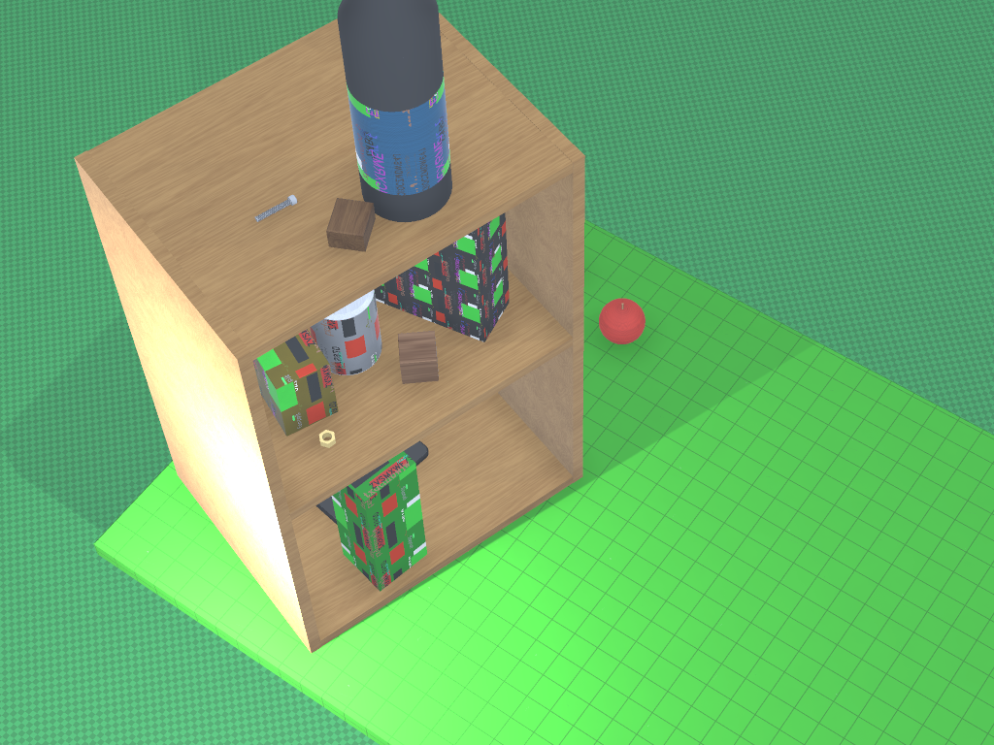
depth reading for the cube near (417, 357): 2.0 meters
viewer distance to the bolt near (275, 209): 1.8 meters
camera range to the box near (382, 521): 2.1 meters
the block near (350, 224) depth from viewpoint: 1.8 meters
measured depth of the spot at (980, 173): 3.5 meters
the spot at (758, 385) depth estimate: 2.4 meters
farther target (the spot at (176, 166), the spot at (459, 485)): the spot at (459, 485)
